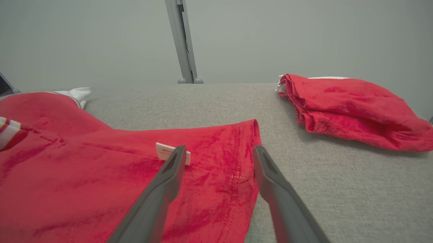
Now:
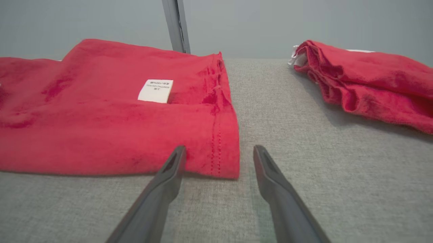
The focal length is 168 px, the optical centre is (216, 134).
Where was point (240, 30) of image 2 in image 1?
[240, 54]
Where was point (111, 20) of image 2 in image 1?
[128, 48]
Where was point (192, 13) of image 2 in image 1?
[198, 41]
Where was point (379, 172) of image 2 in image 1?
[329, 175]
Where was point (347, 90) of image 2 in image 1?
[309, 116]
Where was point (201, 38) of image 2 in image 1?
[206, 62]
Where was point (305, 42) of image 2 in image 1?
[285, 75]
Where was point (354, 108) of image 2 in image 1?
[313, 129]
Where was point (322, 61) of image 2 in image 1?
[295, 93]
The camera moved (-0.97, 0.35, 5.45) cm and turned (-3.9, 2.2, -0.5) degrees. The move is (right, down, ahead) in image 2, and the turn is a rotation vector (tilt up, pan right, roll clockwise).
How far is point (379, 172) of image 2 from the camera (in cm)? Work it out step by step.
In image 1: (329, 175)
Lens distortion: too large to triangulate
Estimated depth ~ 11.2 cm
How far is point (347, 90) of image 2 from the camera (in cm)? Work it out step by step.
In image 1: (309, 116)
Lens distortion: small
With the camera's turn undone = (309, 116) rotated by (3.9, -2.2, 0.5) degrees = (302, 106)
Disparity in x = 302 - 347 = -45 px
Pixels from centre = 302 - 216 = 86 px
Depth = (focal length * move right - pixels from centre * move ahead) / disparity = (168 * (-0.97) - 86 * 5.45) / (-45) = (-162.96 - 468.7) / (-45) = -631.66 / (-45) = 14.0 cm
